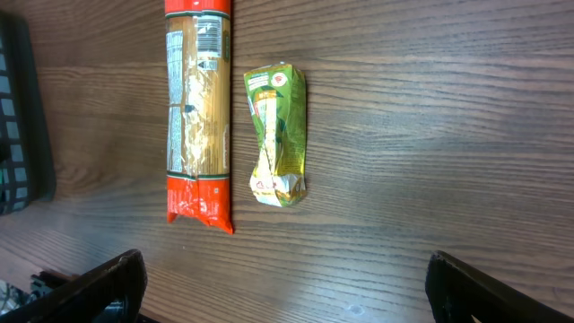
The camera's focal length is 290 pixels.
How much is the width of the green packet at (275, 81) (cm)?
5.1
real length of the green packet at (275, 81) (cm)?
13.8
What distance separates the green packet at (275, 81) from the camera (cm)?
27.6
